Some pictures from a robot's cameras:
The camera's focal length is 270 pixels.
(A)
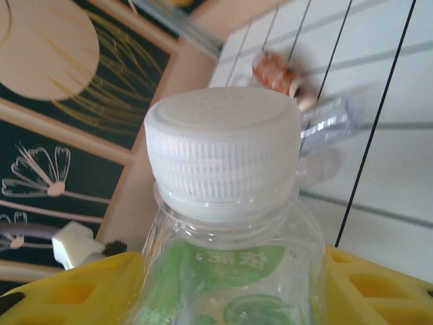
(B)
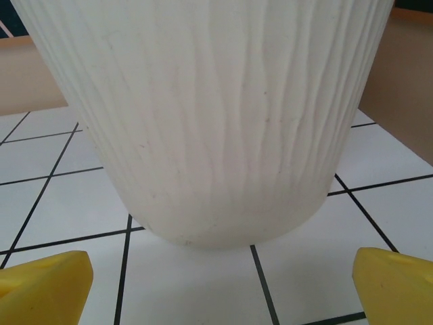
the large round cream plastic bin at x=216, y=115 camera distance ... 13.1 cm
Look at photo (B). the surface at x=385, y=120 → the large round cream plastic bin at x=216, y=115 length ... 33.3 cm
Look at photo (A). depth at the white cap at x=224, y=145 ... 7.0 cm
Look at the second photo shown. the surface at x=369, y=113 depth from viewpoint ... 39.5 cm
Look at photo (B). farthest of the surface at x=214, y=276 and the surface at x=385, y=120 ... The surface at x=385, y=120
